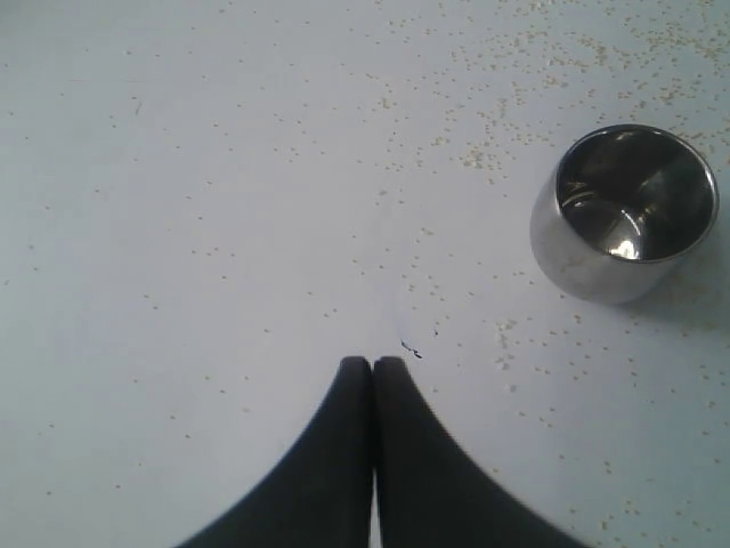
Given 4 inches, is pixel x=672, y=514 nearer the camera than that? Return a boolean.
False

How distant is pixel x=220, y=312 from pixel x=203, y=121?
5.4 inches.

What's the range from the camera to pixel x=676, y=371?
11.5 inches.

Is pixel x=54, y=492 less than 8 inches from the camera? Return a boolean.
False

Q: distance between pixel x=402, y=299 and pixel x=676, y=371?
5.7 inches.

For this image, determine the depth of pixel x=40, y=74.
16.4 inches.

Could you estimate how far pixel x=402, y=299 is from the camera?
12.6 inches.

